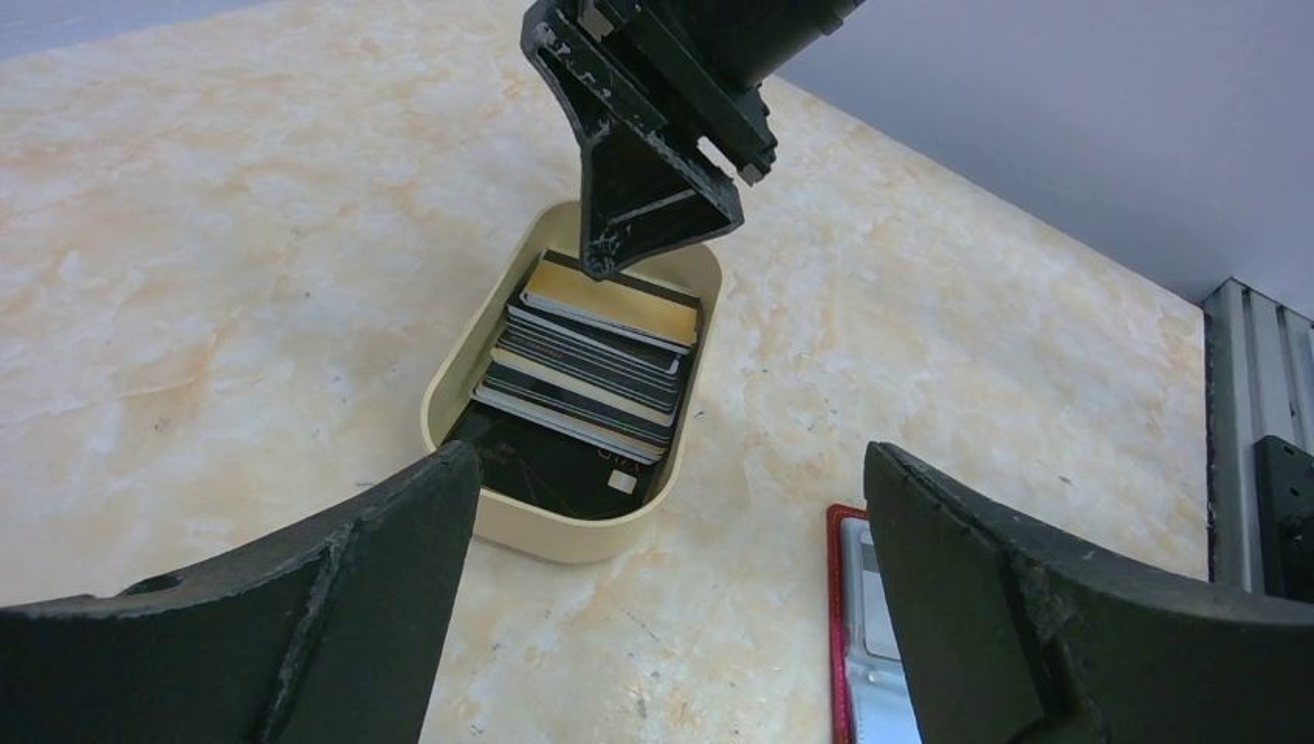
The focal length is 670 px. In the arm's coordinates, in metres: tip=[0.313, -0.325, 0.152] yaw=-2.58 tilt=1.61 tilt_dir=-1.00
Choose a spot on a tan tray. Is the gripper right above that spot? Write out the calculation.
Tan tray: at (572, 541)
Spot straight below the gripper: (592, 670)
Offset right in the picture: about -0.014 m
Offset up in the picture: about 0.038 m
Picture right, in the arm's axes = (cos(yaw), sin(yaw)) = (cos(-2.58), sin(-2.58)) = (-0.846, -0.533)
Picture up, in the arm's axes = (-sin(yaw), cos(yaw)) = (0.533, -0.846)
Move = offset right * picture right + offset up * picture up = -0.014 * (-0.846, -0.533) + 0.038 * (0.533, -0.846) = (0.032, -0.025) m
New position = tip + move = (0.313, -0.325) + (0.032, -0.025) = (0.345, -0.350) m
Distance to move = sqrt(0.032^2 + (-0.025)^2) = 0.041 m
Lined up (within 0.02 m)? 0.041 >= 0.02, so no
